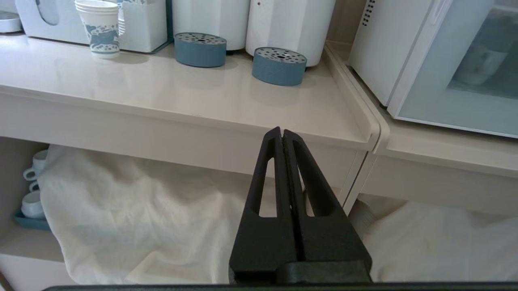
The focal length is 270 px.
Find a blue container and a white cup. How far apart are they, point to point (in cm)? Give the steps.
Blue container: at (200, 47), depth ≈ 56.8 cm
White cup: at (31, 202), depth ≈ 71.3 cm
Gap across the image ≈ 61.7 cm
Depth gap = 71.3 − 56.8 = 14.5 cm
Distance = √(gap across the image² + depth gap²) = √(61.7² + 14.5²) = 63.4 cm
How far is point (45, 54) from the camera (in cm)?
51.9
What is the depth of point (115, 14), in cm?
52.3
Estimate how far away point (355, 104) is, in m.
0.473
